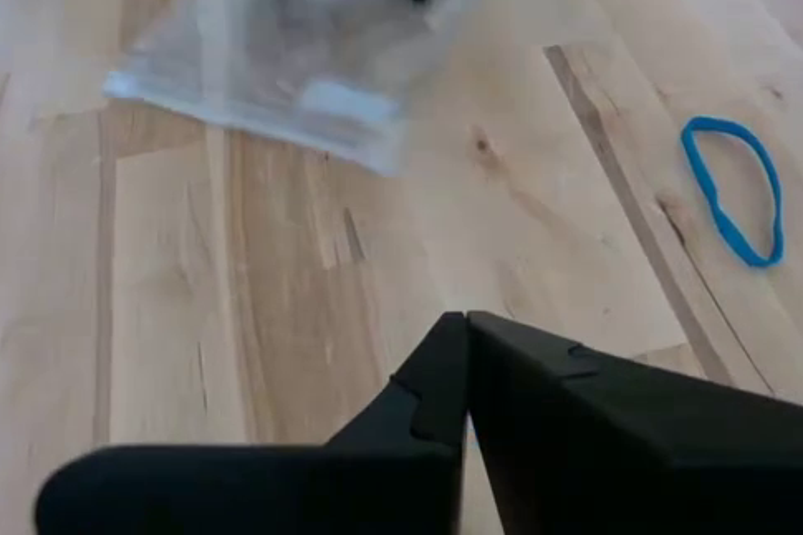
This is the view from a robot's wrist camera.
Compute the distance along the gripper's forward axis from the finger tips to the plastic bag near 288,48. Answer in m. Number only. 0.208
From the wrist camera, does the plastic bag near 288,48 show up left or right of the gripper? left
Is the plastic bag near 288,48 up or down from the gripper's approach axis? up
